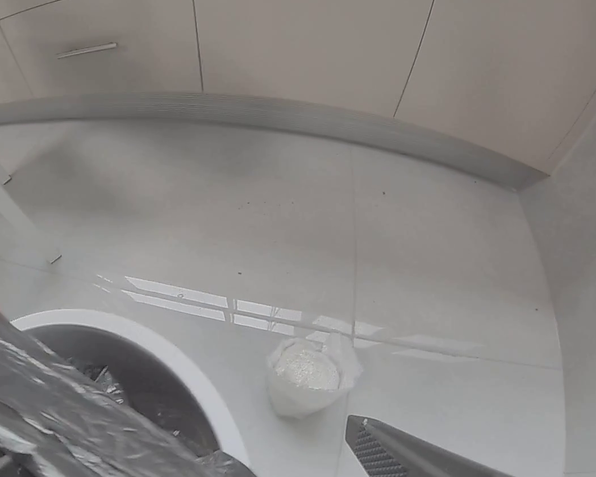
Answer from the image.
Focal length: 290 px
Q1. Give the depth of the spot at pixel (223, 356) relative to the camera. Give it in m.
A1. Approximately 0.379 m.

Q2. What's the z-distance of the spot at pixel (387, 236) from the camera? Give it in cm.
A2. The spot at pixel (387, 236) sits about 56.4 cm away.

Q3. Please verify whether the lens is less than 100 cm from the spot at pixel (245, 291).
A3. yes

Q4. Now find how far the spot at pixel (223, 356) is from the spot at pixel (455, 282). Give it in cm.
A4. About 42.8 cm.

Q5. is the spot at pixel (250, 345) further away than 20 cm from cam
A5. yes

